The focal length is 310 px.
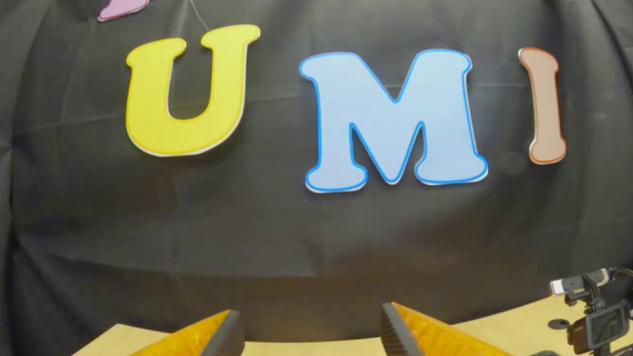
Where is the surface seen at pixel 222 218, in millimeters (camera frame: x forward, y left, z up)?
(583, 188, -94)

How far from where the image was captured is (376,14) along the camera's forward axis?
601mm

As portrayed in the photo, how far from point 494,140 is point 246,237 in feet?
1.863

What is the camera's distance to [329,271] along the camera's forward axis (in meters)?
0.571

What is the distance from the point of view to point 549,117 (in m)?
0.531

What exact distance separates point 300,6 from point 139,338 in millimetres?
962

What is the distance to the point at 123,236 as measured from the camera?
587mm

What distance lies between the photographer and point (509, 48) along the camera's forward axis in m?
0.575

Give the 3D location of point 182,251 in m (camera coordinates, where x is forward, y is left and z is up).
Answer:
(0.581, 0.281, -0.177)

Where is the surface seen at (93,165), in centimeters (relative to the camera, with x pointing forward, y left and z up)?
(59.8, 54.4, 3.2)

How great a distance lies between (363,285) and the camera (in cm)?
57.0

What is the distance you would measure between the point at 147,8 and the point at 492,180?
1017 mm

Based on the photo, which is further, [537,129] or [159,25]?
[159,25]

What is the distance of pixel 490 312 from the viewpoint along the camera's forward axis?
558mm

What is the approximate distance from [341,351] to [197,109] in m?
0.664

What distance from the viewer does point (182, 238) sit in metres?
0.583

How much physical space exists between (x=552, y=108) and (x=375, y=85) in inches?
17.10

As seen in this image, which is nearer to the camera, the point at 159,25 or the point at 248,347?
the point at 248,347

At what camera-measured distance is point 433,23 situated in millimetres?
594

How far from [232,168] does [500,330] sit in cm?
70.9
